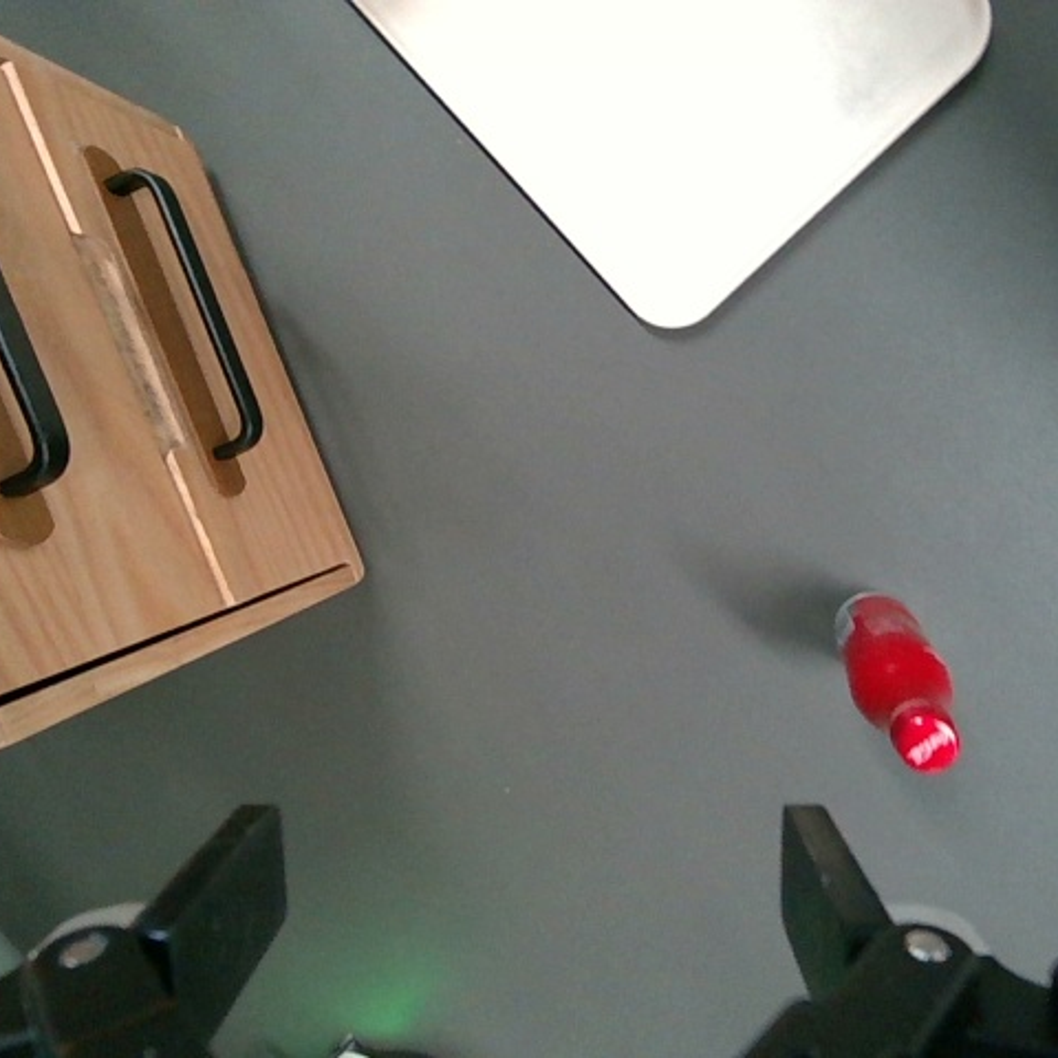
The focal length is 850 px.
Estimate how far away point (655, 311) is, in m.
0.552
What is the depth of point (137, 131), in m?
0.525
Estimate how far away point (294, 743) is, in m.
0.662
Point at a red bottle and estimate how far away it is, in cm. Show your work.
Pixel: (902, 684)
Opposite edges: (858, 709), (940, 657)
Size in pixels = sqrt((940 - 858)^2 + (709 - 657)^2) = 97 px
Real size: about 5.2 cm
Distance = focal length * real size / size in pixels = 850 * 5.2 / 97 = 45.6 cm
